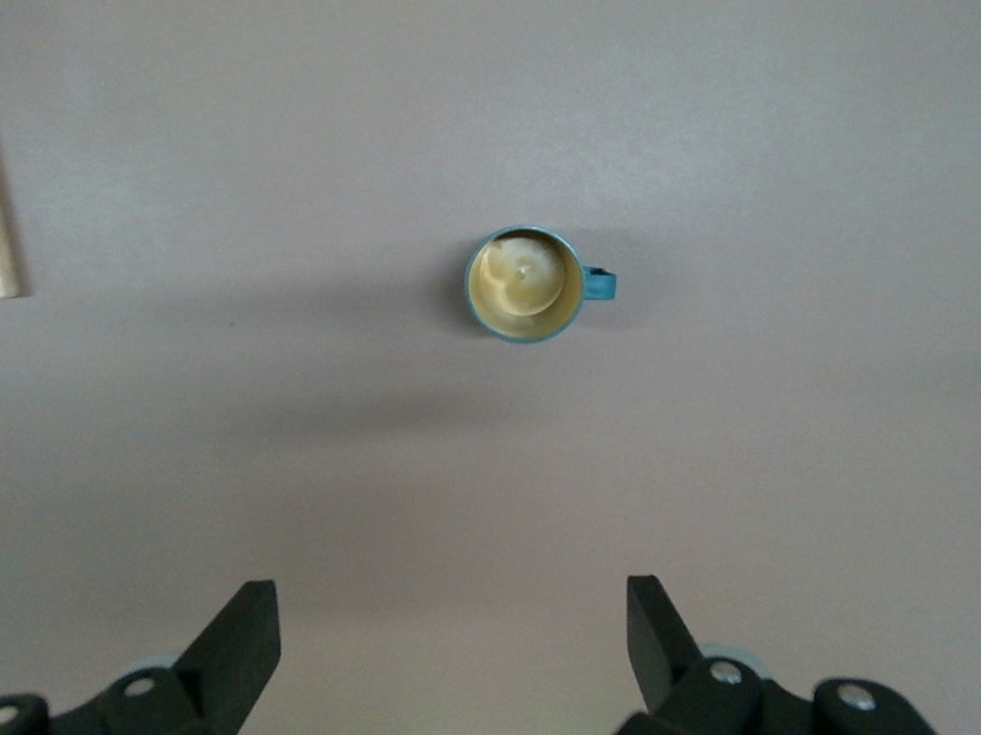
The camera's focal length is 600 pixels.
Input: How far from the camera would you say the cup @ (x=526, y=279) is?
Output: Roughly 50.6 centimetres from the viewpoint.
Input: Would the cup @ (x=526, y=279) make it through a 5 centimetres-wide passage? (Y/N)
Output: N
